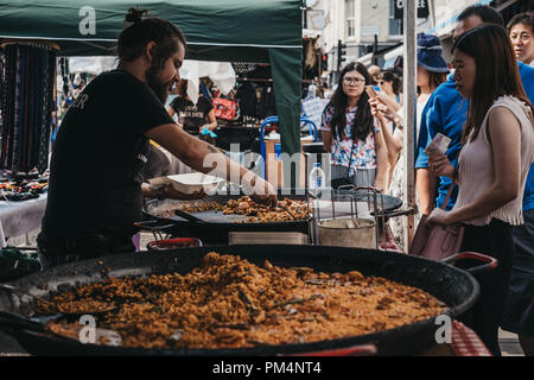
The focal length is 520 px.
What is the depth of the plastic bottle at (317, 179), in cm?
505.3
